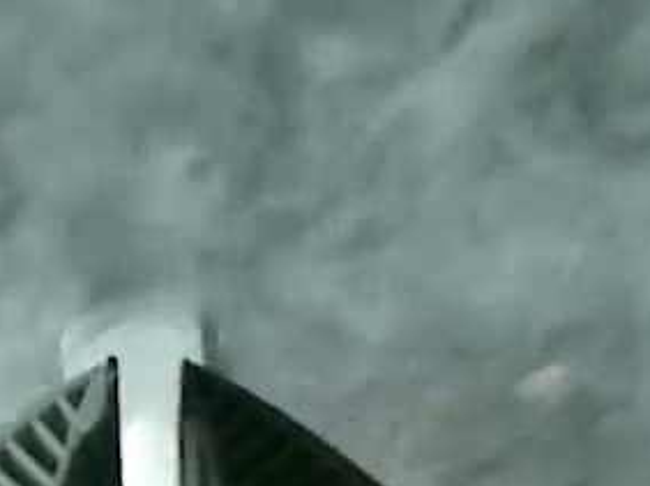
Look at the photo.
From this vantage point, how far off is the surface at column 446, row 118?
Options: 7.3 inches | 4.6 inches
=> 4.6 inches
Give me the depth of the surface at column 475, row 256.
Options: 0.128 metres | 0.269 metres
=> 0.128 metres
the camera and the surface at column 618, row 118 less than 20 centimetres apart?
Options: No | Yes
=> Yes
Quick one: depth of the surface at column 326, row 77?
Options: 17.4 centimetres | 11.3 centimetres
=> 11.3 centimetres
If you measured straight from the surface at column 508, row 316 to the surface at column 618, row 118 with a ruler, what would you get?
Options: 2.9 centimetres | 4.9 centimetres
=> 2.9 centimetres
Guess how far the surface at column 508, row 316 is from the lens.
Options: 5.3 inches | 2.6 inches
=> 5.3 inches
